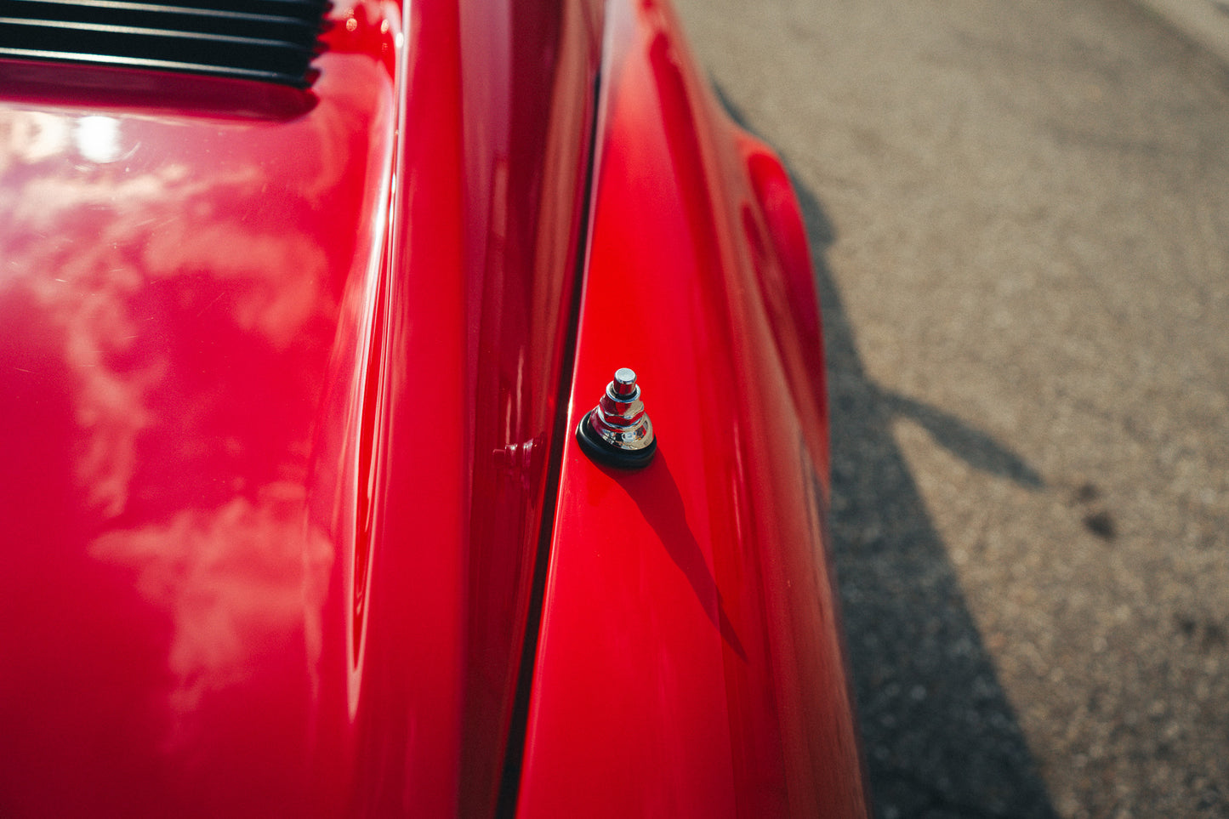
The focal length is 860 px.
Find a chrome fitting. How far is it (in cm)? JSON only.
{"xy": [618, 426], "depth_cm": 35.5}
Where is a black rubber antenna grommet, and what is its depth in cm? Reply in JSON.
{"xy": [610, 452], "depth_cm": 36.0}
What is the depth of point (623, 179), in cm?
46.6
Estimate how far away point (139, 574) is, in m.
0.296
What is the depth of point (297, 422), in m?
0.327
